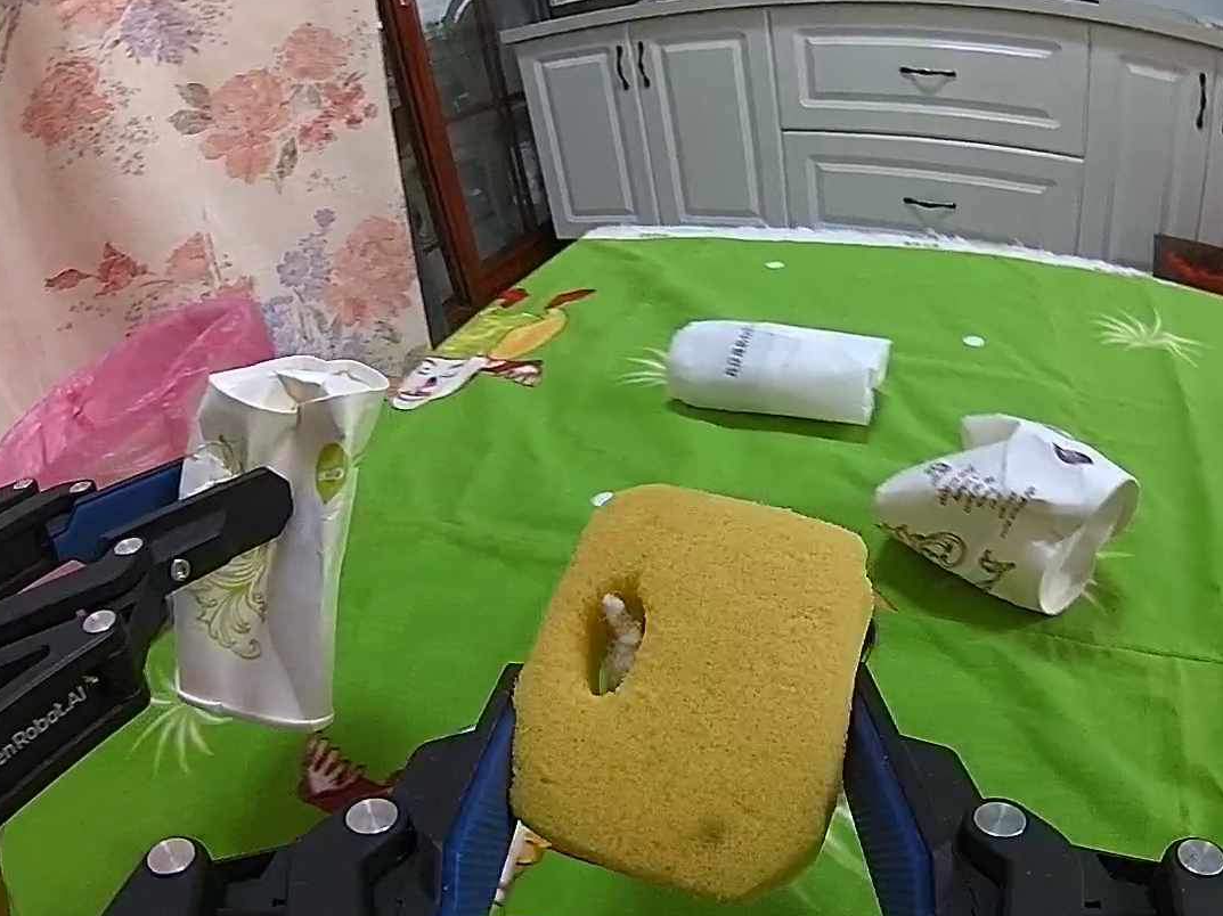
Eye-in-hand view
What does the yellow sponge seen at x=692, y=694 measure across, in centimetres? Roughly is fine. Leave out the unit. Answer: 5
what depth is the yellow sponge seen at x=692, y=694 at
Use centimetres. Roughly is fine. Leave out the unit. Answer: 10
